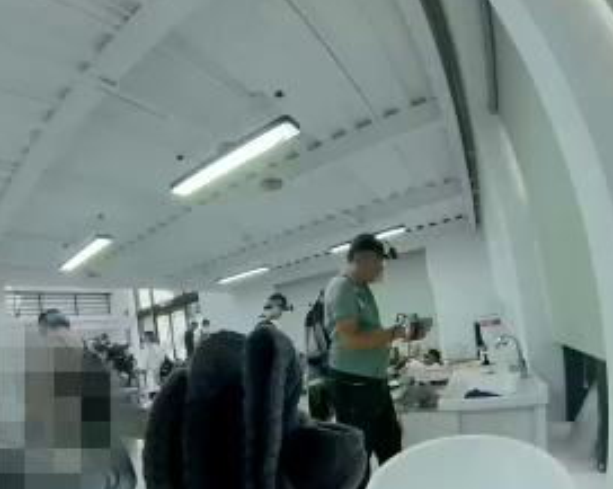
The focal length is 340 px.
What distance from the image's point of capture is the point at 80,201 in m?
3.133

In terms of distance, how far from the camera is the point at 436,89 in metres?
2.412

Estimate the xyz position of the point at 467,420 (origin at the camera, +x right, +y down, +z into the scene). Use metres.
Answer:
(0.793, 0.786, 1.410)

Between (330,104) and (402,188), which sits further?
(402,188)

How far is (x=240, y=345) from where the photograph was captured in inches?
3.37

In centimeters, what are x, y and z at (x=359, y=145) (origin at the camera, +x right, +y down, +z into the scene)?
(45.9, -86.6, 306.1)

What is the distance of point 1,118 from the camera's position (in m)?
1.840

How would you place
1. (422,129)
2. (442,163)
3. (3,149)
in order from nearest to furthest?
1. (3,149)
2. (422,129)
3. (442,163)

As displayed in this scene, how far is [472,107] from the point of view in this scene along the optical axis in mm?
2457

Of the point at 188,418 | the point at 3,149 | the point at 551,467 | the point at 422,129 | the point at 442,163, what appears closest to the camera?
the point at 188,418

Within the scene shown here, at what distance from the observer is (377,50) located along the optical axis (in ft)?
7.376

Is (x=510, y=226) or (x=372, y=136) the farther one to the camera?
(x=372, y=136)

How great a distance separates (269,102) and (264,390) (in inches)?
107.95

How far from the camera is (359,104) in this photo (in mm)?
2783

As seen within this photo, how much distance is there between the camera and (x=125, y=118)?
2.319 m

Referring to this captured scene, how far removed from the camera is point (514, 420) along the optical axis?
1316 millimetres

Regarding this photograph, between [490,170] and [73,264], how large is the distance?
177.02 inches

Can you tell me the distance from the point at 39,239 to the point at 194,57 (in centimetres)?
322.4

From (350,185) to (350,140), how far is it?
3.674 feet

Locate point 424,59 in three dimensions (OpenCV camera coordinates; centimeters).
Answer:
(74.3, -118.4, 213.0)

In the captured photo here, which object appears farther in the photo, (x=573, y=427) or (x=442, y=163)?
(x=442, y=163)

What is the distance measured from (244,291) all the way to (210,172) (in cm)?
265.7

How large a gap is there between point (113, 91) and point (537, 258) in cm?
271.5
